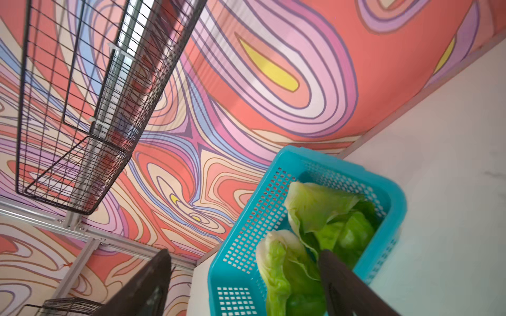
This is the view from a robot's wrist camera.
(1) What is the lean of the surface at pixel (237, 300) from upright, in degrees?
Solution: 16 deg
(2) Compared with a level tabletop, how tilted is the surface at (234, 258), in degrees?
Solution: 78 deg
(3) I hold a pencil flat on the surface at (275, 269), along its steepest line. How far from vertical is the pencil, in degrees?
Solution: 66 deg
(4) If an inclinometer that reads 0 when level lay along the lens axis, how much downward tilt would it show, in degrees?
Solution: 25 deg
